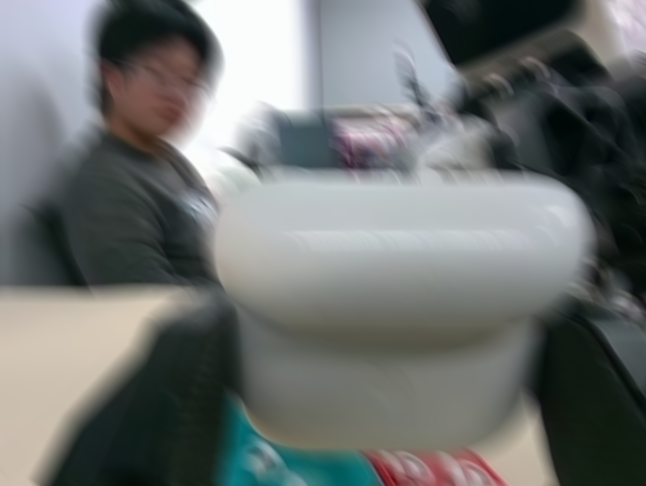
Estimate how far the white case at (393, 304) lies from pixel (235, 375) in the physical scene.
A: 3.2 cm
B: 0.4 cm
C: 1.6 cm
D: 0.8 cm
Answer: A
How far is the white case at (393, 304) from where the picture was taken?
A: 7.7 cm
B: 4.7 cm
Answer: A
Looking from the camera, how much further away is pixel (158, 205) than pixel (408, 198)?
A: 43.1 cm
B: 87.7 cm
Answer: B
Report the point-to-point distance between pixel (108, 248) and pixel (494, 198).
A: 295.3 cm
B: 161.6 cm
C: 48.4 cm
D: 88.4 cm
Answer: D
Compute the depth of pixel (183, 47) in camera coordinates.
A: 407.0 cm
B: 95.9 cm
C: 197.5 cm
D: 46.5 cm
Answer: B
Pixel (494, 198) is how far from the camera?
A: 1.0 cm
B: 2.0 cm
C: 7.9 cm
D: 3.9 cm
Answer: C
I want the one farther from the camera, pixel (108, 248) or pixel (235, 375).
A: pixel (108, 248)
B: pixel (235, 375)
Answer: A
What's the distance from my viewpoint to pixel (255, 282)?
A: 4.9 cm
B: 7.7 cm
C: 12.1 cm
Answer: B
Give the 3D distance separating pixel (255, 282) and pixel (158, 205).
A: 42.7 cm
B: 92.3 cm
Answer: B
